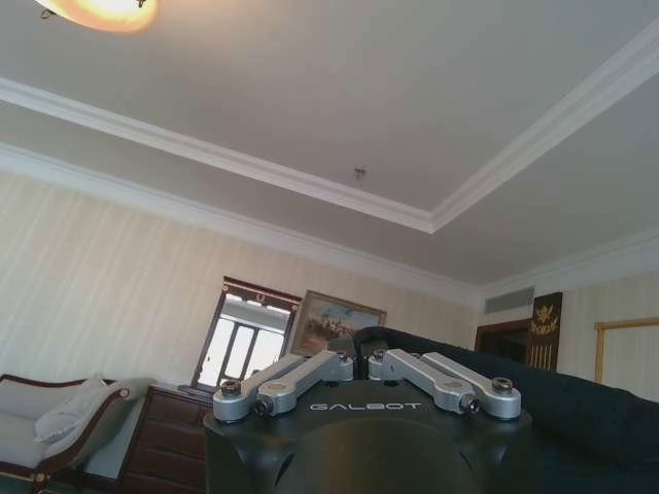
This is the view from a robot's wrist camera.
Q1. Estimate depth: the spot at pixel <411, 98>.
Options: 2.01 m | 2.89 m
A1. 2.01 m

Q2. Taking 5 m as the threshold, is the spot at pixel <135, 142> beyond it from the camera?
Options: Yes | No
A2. No

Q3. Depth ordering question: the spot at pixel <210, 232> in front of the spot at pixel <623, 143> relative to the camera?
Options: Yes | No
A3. No

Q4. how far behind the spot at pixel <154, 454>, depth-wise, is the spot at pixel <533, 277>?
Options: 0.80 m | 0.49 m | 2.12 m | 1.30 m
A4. 0.49 m

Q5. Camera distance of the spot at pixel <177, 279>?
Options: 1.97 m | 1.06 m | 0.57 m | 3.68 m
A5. 3.68 m

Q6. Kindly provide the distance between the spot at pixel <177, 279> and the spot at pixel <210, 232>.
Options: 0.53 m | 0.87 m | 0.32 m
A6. 0.53 m

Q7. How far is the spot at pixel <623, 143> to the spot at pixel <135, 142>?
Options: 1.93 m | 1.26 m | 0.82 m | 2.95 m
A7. 2.95 m

